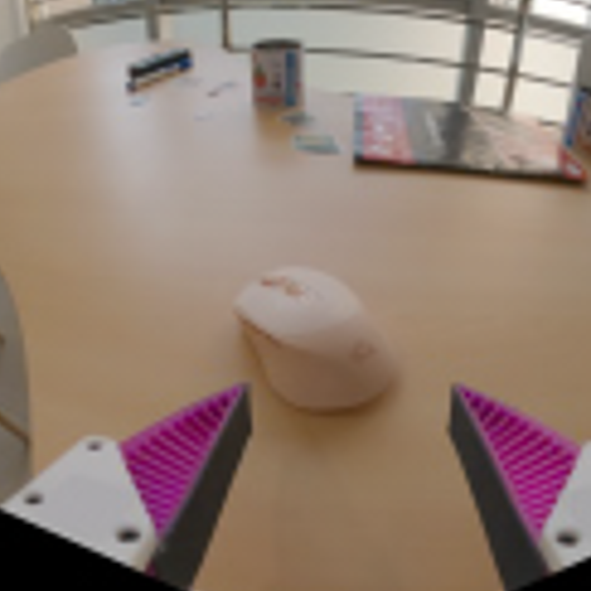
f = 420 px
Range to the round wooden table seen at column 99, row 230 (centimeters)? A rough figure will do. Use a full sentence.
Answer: The camera sees the round wooden table seen at column 99, row 230 at a depth of 36 cm.
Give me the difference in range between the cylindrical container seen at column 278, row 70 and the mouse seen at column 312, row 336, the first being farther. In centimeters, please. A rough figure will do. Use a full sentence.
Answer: The offset in depth of the cylindrical container seen at column 278, row 70 relative to the mouse seen at column 312, row 336 is 27 cm.
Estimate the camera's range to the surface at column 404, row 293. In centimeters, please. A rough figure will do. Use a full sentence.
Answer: Measured from the camera, the surface at column 404, row 293 is 30 cm away.
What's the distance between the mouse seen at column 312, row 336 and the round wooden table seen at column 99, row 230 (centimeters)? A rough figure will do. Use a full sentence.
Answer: distance from the mouse seen at column 312, row 336 to the round wooden table seen at column 99, row 230 is roughly 24 cm
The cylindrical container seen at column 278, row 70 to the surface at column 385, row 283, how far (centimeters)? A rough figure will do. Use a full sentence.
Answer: The real-world distance between the cylindrical container seen at column 278, row 70 and the surface at column 385, row 283 is approximately 35 cm.
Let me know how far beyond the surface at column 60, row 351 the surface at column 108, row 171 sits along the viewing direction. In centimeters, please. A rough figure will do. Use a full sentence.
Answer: The distance from the camera to the surface at column 108, row 171 minus the distance to the surface at column 60, row 351 comes out to 17 cm.
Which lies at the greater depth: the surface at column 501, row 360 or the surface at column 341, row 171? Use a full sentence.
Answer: In terms of distance to the camera, between the surface at column 501, row 360 and the surface at column 341, row 171 the larger belongs to the surface at column 341, row 171.
